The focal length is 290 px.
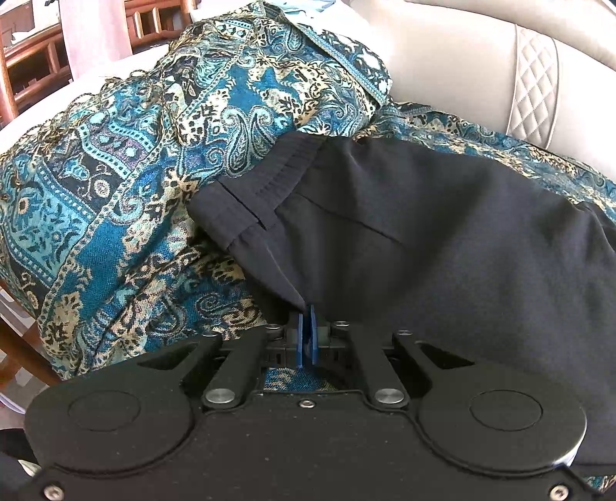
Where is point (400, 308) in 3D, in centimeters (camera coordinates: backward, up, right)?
(-15.6, -3.7, 5.2)

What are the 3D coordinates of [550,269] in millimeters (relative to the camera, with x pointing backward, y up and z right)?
(-153, -19, 176)

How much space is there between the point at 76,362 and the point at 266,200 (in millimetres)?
196

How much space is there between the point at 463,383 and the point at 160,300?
194 millimetres

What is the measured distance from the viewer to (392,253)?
17.9 cm

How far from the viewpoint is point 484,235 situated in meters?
0.17

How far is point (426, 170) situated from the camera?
20.2cm

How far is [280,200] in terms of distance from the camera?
0.22 meters

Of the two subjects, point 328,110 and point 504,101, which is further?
point 504,101

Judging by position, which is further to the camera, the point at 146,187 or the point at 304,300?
the point at 146,187

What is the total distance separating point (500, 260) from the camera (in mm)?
160

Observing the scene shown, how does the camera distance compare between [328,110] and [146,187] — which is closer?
[146,187]

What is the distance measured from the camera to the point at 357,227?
0.20 metres

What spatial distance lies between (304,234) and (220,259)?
7.4cm

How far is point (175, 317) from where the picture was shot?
186mm

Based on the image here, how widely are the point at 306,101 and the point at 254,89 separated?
0.06 m

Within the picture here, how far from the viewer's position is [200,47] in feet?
0.73

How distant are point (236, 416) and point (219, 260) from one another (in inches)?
7.11

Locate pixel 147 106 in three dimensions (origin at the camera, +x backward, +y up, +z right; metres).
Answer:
(-0.199, 0.119, -0.139)

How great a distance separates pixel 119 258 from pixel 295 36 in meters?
0.38

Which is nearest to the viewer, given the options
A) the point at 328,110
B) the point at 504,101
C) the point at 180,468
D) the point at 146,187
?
the point at 180,468

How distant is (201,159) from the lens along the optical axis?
0.23 meters

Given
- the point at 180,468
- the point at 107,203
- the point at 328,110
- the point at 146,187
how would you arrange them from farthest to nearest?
the point at 328,110, the point at 146,187, the point at 107,203, the point at 180,468
